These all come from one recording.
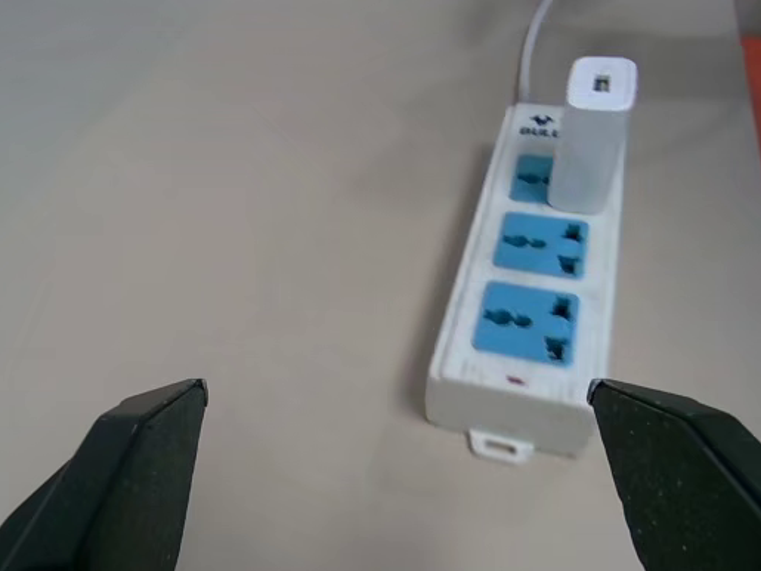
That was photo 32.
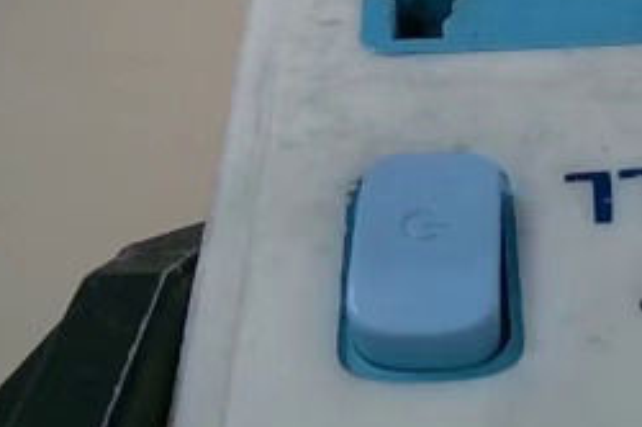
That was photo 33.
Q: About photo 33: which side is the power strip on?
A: right
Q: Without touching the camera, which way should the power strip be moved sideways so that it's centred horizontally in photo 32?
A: left
